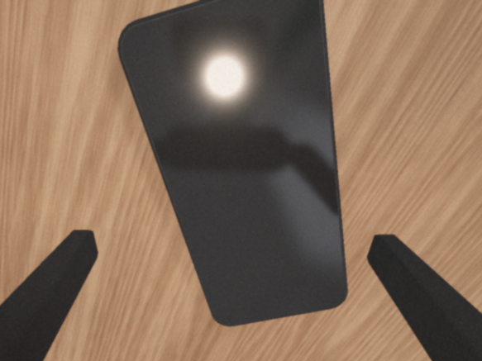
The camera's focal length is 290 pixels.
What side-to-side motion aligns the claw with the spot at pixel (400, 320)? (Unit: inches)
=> Right 3.9in
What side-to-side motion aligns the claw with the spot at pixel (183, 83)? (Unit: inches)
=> Left 0.7in
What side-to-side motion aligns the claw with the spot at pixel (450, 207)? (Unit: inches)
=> Right 4.1in
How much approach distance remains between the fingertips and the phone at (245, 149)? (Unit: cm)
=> Approximately 2.1cm
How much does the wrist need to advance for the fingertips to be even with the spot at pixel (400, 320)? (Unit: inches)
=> Approximately 0.8in
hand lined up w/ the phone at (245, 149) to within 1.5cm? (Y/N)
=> N
